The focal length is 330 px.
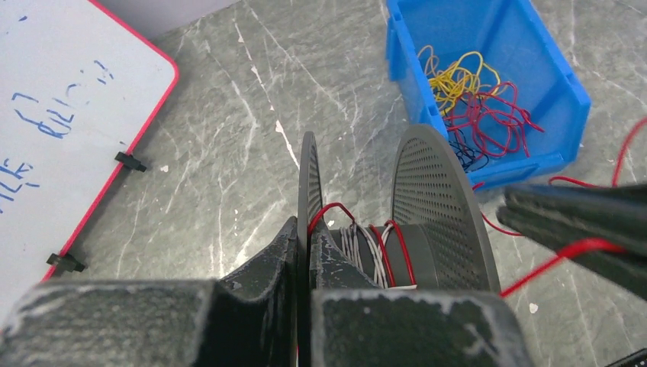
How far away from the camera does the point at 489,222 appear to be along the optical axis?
392 mm

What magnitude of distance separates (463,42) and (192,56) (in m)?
0.43

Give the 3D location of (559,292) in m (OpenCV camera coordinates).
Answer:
(0.260, 0.117, 0.358)

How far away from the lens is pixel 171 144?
49.5 centimetres

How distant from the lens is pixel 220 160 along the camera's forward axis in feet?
1.56

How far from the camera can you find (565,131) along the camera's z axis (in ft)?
1.13

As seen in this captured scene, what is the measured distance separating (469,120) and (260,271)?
425 millimetres

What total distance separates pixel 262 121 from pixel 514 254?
374 mm

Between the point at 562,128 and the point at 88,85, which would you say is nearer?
the point at 562,128

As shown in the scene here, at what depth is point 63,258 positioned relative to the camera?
41.2 centimetres

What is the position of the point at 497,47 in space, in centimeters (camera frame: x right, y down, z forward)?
(23.3, -18.2, 43.3)

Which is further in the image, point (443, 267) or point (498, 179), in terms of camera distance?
point (498, 179)

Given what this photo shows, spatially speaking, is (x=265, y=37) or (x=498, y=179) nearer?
(x=498, y=179)

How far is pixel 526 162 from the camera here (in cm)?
35.6

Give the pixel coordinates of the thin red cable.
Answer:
(534, 274)

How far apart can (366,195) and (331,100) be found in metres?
0.16

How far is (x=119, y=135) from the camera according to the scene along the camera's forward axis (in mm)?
452

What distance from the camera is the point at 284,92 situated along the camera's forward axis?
19.86 inches
